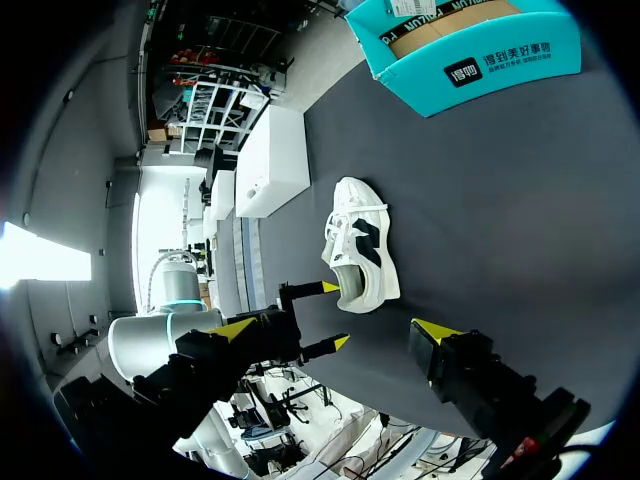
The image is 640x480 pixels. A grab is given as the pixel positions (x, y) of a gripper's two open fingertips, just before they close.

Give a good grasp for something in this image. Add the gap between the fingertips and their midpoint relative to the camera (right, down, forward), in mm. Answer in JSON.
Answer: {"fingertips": [[296, 273], [302, 305]], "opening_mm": 53, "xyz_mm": [-58, 70, 331]}

